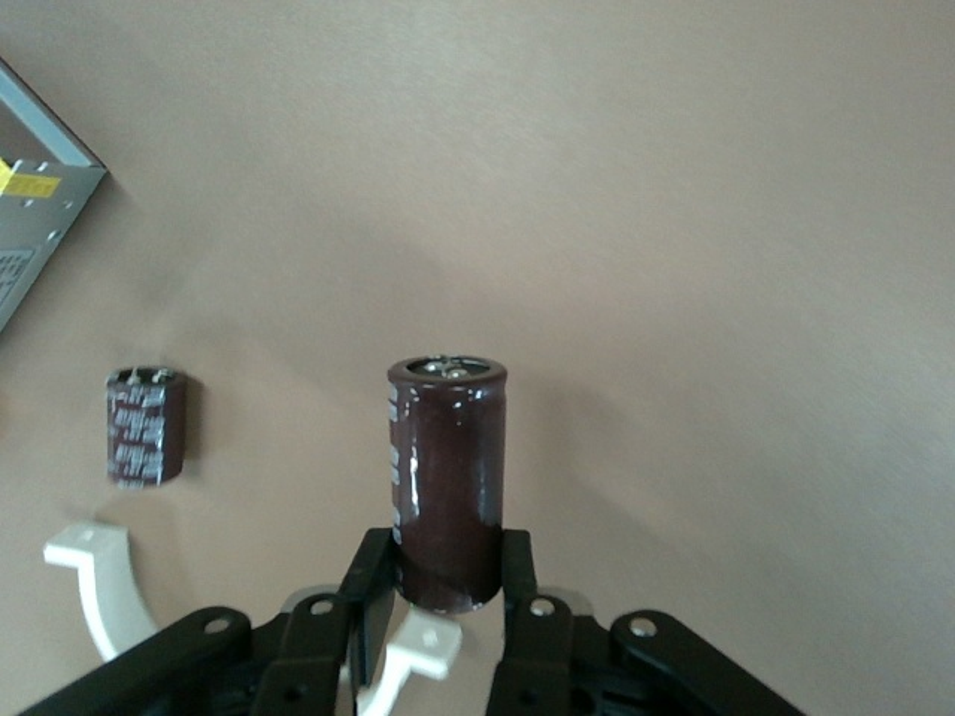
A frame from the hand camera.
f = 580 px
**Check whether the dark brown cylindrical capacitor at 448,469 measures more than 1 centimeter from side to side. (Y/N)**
Y

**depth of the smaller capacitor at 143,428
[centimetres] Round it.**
24 centimeters

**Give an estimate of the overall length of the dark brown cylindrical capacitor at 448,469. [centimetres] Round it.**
7 centimeters

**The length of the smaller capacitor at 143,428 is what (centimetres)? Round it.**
5 centimeters

